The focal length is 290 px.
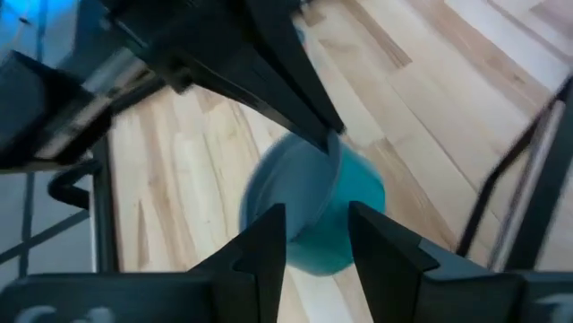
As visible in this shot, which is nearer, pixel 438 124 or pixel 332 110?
pixel 332 110

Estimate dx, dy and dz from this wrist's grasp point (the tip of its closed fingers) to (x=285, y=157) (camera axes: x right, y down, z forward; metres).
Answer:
(-0.012, -0.023, 0.035)

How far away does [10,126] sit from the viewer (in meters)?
0.087

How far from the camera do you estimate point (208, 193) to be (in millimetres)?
410

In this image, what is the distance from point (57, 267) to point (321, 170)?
2.012 meters

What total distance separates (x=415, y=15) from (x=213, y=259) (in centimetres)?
47.4

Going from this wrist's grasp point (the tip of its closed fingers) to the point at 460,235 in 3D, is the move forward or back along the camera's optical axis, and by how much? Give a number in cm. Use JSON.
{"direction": "forward", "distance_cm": 18.5}

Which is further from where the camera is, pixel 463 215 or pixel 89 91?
pixel 463 215

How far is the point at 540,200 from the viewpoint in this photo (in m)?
0.131

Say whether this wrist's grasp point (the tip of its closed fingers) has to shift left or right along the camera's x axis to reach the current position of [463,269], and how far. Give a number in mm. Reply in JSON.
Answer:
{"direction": "right", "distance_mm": 25}

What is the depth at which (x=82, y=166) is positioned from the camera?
18.11 inches

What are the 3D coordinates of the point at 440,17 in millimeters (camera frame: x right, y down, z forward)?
(213, -208, 406)

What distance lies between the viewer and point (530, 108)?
1.056 feet

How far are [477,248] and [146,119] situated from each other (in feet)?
1.714

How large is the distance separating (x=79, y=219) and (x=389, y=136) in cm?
190.9

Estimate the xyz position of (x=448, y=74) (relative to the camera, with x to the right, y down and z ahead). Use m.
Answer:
(0.204, -0.114, 0.368)

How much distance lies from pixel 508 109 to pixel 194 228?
412 millimetres

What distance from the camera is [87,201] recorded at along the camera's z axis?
0.493 meters

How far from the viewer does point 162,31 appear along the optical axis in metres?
0.090

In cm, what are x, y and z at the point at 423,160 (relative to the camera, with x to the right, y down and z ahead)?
(15.6, -0.5, 33.6)

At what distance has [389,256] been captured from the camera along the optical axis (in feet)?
0.239

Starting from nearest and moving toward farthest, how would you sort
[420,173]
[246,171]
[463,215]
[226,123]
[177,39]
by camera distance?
[177,39]
[463,215]
[420,173]
[246,171]
[226,123]

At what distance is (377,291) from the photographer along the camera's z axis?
0.081 meters

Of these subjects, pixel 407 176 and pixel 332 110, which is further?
pixel 407 176

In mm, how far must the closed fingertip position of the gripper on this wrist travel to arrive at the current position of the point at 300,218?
15

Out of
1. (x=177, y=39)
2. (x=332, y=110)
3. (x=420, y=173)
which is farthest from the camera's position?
(x=420, y=173)

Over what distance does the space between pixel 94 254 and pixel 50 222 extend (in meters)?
1.767
